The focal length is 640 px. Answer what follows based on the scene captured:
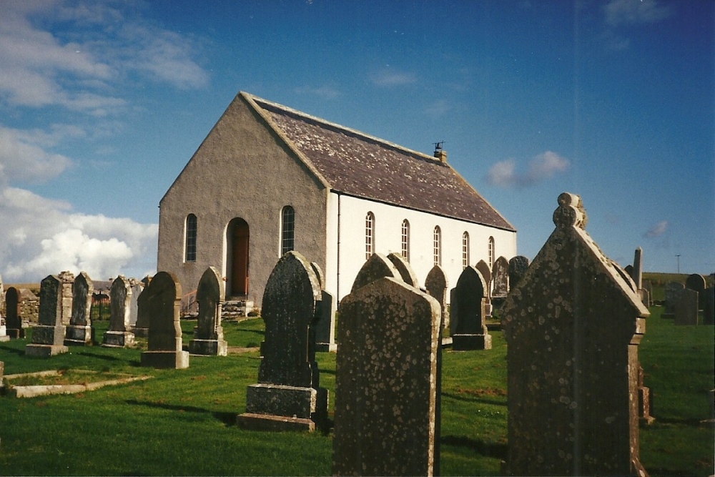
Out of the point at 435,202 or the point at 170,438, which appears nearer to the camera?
the point at 170,438

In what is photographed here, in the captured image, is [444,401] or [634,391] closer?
[634,391]

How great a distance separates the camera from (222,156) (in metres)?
30.9

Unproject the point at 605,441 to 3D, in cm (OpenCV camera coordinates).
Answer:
(187, 153, 479)

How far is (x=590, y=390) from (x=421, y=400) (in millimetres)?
1355

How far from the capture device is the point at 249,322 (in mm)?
25656

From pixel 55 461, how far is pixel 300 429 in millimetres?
3042

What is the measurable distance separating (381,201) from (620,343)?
25.8m

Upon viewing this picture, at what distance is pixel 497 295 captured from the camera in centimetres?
2509

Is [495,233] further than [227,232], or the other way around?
[495,233]

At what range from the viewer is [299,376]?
357 inches

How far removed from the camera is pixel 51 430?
8.55 meters

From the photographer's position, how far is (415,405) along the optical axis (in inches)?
213

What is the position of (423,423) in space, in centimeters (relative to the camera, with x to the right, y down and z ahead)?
(55, 155, 535)

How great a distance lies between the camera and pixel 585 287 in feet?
16.4

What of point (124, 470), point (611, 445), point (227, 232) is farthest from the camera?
point (227, 232)

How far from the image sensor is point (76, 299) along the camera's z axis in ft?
66.2

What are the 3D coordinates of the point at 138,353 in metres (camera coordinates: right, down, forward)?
(-5.97, 3.14, 17.38)

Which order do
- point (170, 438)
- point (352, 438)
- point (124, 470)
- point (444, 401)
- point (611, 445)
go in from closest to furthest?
point (611, 445), point (352, 438), point (124, 470), point (170, 438), point (444, 401)

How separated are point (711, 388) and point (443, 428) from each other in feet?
12.9

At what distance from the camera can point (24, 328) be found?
77.8 feet

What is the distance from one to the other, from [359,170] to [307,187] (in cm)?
477

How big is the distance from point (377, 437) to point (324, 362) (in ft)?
30.1
